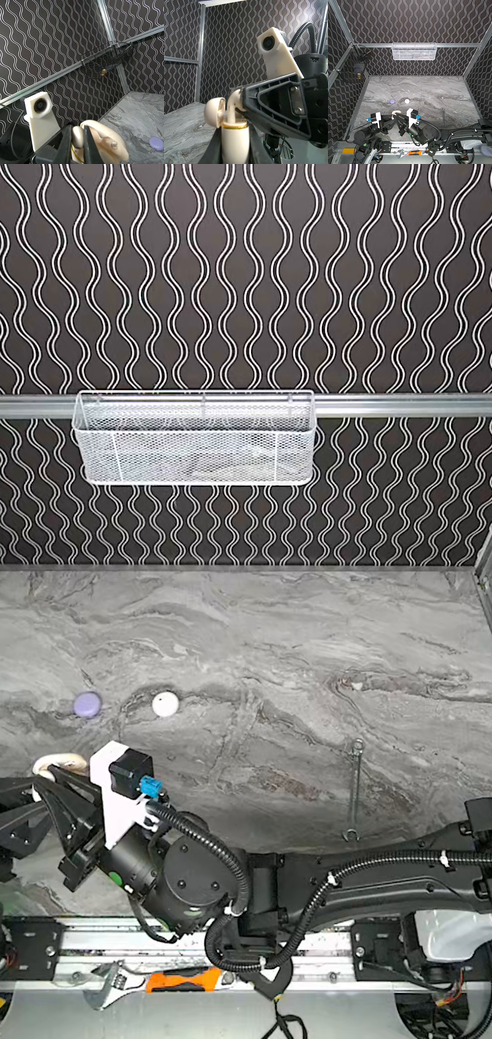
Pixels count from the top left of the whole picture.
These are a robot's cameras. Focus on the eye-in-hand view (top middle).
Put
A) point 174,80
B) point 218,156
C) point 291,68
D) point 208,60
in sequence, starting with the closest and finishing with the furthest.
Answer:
1. point 218,156
2. point 291,68
3. point 174,80
4. point 208,60

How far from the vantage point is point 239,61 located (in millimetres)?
841

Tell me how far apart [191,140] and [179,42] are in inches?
27.39

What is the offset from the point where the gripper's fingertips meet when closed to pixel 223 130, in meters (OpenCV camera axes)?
(-0.006, -0.013, -0.028)

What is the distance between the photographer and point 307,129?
0.330ft

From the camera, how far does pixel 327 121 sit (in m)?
0.098

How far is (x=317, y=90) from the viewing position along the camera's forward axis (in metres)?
0.110

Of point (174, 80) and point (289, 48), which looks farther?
point (174, 80)

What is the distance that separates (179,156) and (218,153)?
1.623 ft

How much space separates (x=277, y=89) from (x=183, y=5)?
99.6 cm

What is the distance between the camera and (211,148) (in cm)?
6.6

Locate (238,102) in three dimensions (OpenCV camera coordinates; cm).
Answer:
(-0.6, 1.5, 7.4)

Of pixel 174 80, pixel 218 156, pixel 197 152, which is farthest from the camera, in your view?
pixel 174 80

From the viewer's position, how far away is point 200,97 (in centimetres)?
99.6

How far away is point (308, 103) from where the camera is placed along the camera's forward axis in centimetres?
11.3

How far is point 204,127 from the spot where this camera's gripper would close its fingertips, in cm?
61.0

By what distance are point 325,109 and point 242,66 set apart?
758 mm

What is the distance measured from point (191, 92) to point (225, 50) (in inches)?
21.42

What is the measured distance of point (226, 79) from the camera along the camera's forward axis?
35.17 inches

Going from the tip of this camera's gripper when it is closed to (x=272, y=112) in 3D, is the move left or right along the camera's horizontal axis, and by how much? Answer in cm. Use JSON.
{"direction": "right", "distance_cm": 3.3}

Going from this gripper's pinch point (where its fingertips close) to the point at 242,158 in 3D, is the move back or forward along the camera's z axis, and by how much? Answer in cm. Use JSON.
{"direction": "back", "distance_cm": 3.0}

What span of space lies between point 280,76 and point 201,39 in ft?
3.394

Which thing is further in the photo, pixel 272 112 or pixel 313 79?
pixel 313 79

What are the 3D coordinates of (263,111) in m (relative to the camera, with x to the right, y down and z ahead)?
(0.014, 0.023, 0.081)

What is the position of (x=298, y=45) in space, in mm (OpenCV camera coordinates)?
(396, -261, 728)

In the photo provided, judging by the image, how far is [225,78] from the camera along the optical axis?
2.940 feet

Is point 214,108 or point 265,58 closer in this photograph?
point 214,108
